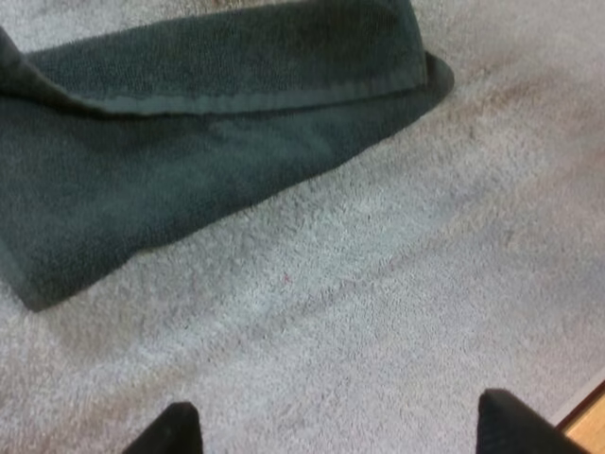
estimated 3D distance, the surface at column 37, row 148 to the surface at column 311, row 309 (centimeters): 15.8
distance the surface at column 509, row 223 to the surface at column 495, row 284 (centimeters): 4.3
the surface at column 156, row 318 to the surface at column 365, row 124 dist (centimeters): 17.3
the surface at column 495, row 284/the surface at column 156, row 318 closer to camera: surface at column 156, row 318
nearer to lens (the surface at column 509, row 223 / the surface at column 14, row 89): surface at column 14, row 89
